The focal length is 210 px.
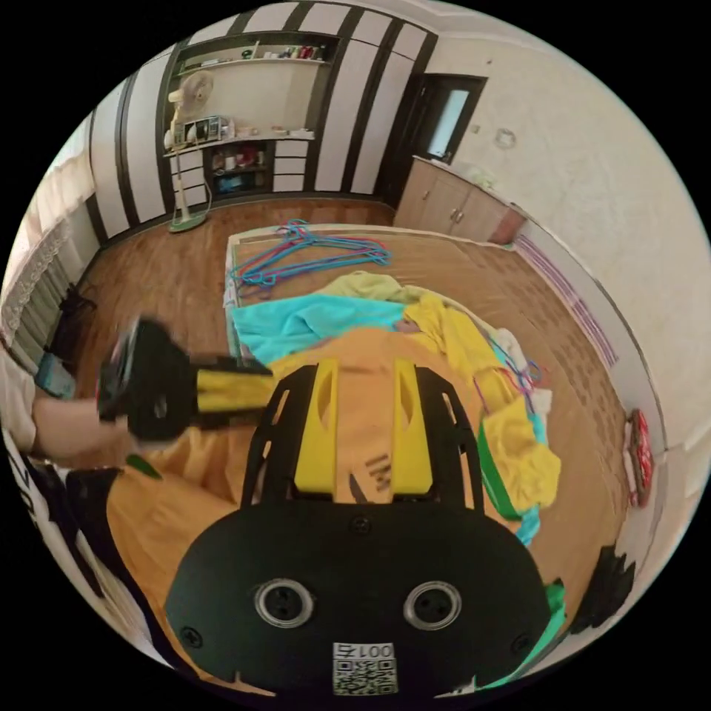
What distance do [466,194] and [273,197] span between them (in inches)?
85.58

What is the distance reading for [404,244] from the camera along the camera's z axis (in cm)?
79.7

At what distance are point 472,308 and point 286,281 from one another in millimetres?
617

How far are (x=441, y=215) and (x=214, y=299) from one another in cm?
190.3

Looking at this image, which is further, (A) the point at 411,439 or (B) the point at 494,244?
(B) the point at 494,244

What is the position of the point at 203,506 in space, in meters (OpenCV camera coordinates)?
(-0.188, 0.176, 0.172)

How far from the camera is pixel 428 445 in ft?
0.228

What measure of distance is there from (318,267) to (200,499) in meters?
0.595

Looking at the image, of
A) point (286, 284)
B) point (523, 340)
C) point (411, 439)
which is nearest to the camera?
point (411, 439)

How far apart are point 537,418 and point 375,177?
3127 millimetres

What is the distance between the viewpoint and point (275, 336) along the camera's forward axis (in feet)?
1.217

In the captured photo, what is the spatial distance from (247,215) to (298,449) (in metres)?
2.600

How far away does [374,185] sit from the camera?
223.4cm

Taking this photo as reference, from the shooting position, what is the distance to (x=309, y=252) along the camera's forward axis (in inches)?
23.60

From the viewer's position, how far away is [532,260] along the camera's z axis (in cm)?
121.5

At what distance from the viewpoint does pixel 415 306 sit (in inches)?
19.63

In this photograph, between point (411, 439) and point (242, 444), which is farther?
point (242, 444)

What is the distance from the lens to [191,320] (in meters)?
0.989

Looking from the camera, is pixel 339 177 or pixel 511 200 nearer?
pixel 511 200

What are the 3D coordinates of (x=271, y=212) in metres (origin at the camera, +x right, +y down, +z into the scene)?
(-0.947, -1.612, 1.817)

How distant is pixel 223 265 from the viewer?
4.133 feet

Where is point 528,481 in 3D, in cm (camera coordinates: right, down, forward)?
(35.3, 24.8, 30.0)

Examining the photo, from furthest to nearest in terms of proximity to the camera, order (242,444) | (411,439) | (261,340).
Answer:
(261,340)
(242,444)
(411,439)
